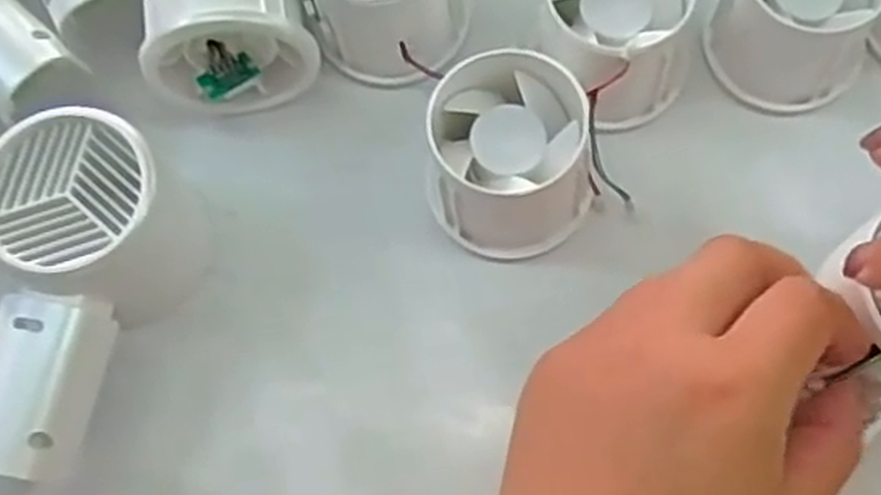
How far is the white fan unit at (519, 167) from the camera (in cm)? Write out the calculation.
Edge pixels: (509, 47), (509, 260)
Actual size ≈ 7.2 cm
Size in pixels = 260 − 47 = 213 px
Focal length ≈ 950 px
Depth = focal length × actual size / size in pixels = 950 × 7.2 / 213 = 32.1 cm
